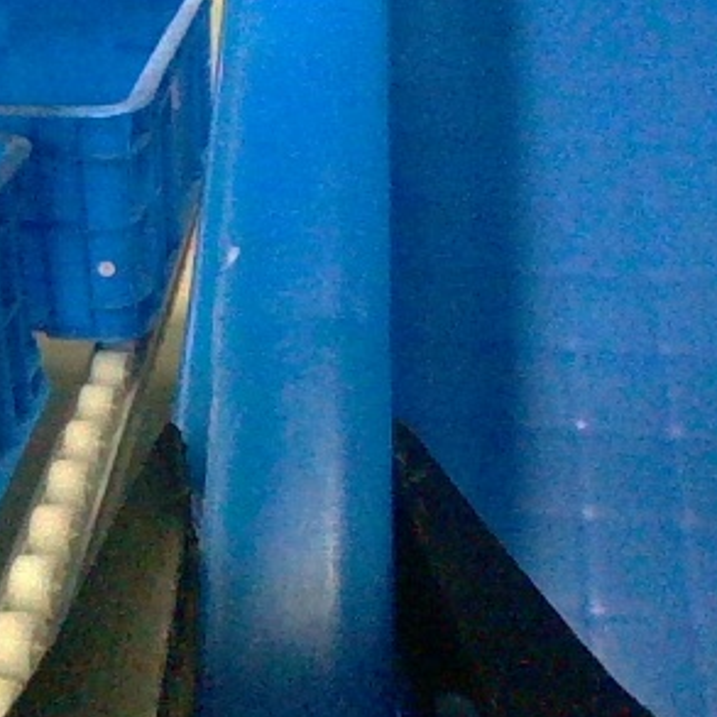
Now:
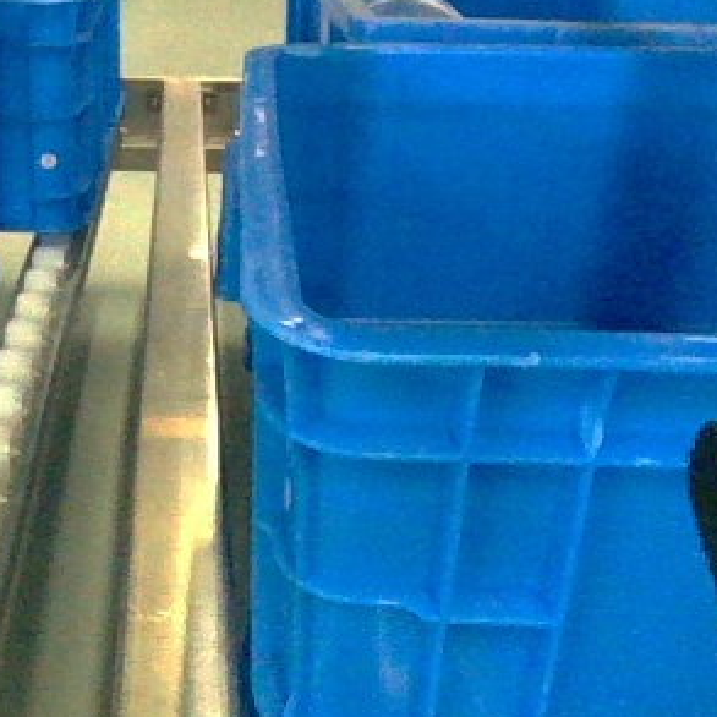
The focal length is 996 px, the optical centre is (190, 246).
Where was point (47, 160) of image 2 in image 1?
[105, 268]
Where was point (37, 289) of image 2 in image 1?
[91, 414]
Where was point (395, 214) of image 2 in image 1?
hidden
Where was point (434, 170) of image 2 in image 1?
hidden
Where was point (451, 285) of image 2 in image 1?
hidden
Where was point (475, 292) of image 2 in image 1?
hidden
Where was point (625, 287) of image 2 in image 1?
out of view
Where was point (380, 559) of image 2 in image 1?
out of view
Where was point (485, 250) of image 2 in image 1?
hidden
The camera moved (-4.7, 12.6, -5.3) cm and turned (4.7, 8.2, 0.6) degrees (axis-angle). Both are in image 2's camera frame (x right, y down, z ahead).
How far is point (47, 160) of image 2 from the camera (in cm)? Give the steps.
In image 1: (105, 268)
Lens distortion: small
With the camera's turn undone = (105, 268) rotated by (-4.7, -8.2, -0.6) degrees = (-42, 353)
Disparity in y = 353 − 160 = 193 px
Pixels from centre = 353 − 246 = 107 px
Depth = (focal length × move down − pixels from centre × move ahead) / disparity = (996 × 12.6 − 107 × (-5.3)) / 193 = (12549.6 − (-567.1)) / 193 = 13116.7 / 193 = 68.0 cm
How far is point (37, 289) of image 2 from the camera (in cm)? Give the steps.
In image 1: (91, 414)
Lens distortion: small
With the camera's turn undone = (91, 414) rotated by (-4.7, -8.2, -0.6) degrees = (-57, 507)
Disparity in y = 507 − 289 = 218 px
Pixels from centre = 507 − 246 = 261 px
Depth = (focal length × move down − pixels from centre × move ahead) / disparity = (996 × 12.6 − 261 × (-5.3)) / 218 = (12549.6 − (-1383.3)) / 218 = 13932.9 / 218 = 63.9 cm
